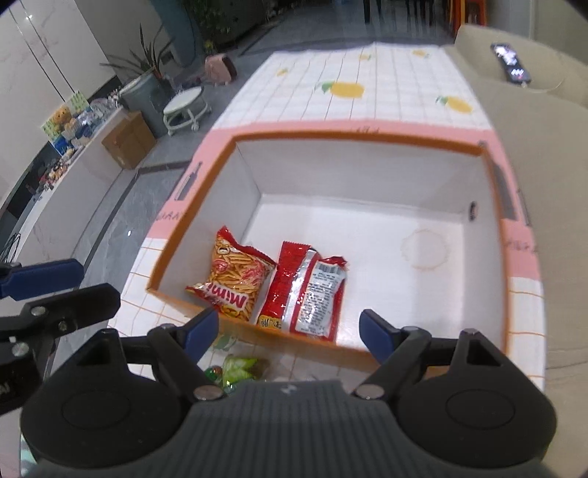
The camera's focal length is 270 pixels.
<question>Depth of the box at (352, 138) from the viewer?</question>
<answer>Around 0.27 m</answer>
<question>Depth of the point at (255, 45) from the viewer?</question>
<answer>Around 2.26 m</answer>
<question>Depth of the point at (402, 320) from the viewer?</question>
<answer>Around 0.27 m</answer>
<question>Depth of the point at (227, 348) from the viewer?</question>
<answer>Around 0.30 m</answer>
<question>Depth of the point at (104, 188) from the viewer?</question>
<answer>Around 1.36 m</answer>
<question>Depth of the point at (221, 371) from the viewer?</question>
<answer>Around 0.27 m</answer>
